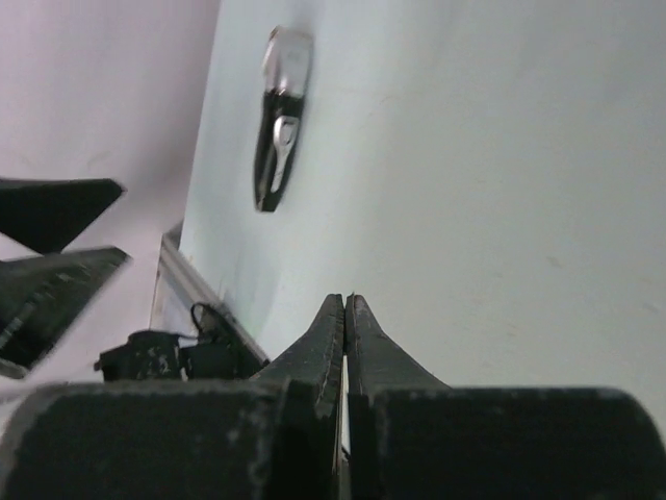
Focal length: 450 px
### Give me the range from the camera to pixel (176, 470). Give it in cm.
3.1 cm

### What is the distance between the camera and pixel (30, 305), in cm?
23.8 cm

### Please compute the straight-line distance between pixel (293, 249) and pixel (242, 129). Give it in cm.
18.5 cm

### I want to know how far pixel (242, 129) is from the camera. Give it in cm.
56.1 cm

### Quick one: depth of pixel (293, 249), in cm?
47.6 cm

### How far from the camera would you say pixel (359, 109) is, in cm?
39.6 cm

### I want to know how far pixel (498, 82) is from the camera. Give it in cm.
29.2 cm

### From the camera, how far is pixel (453, 39), in cm?
32.0 cm

